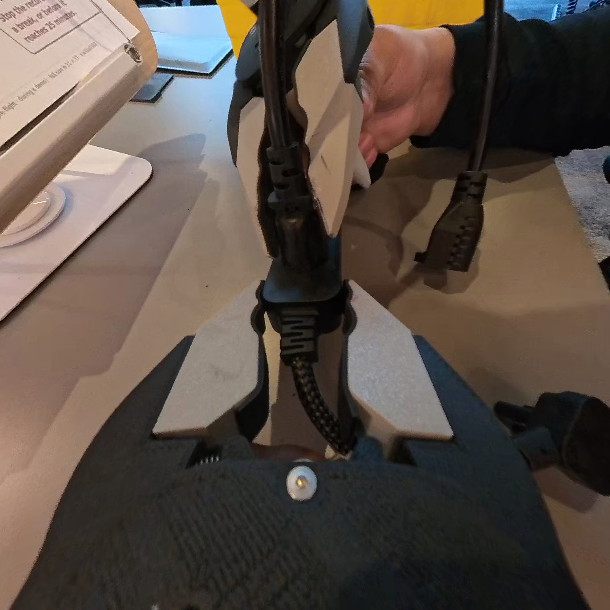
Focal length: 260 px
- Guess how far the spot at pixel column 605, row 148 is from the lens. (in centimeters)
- I'd say 140.6 cm.
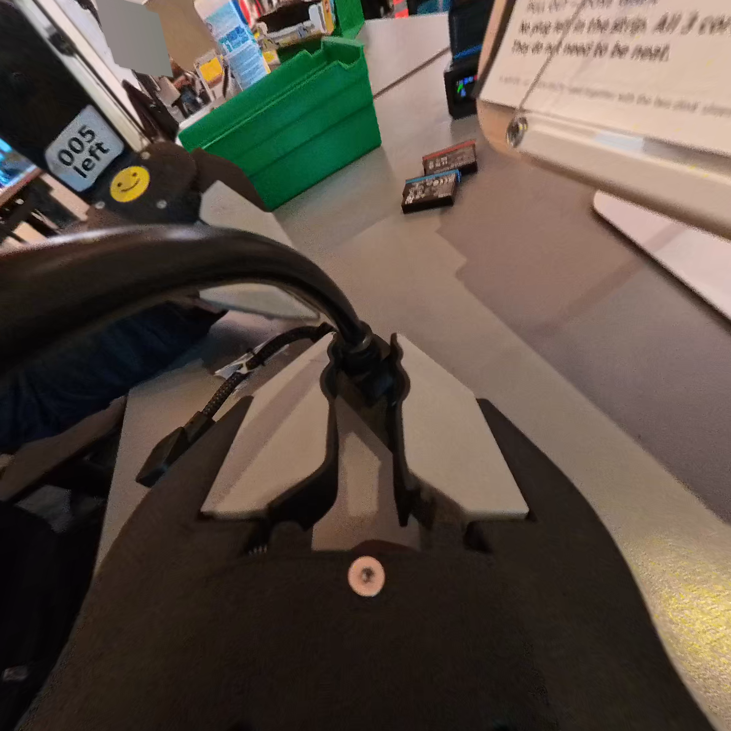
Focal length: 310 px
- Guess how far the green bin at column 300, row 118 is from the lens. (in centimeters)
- I'd say 37.4 cm.
